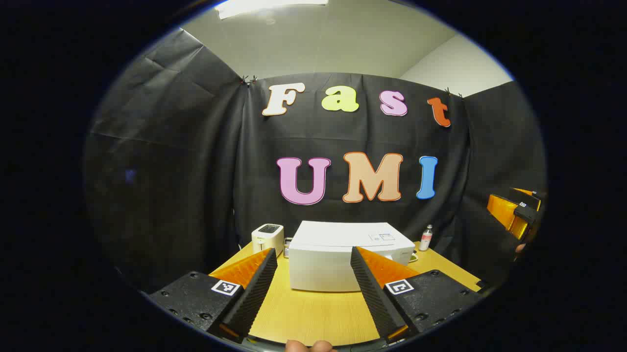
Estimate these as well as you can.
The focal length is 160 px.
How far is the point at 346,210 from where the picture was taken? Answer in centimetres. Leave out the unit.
82.0
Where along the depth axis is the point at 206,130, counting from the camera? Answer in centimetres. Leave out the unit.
62.3
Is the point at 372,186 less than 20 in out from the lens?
No.
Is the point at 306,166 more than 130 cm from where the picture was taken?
No.
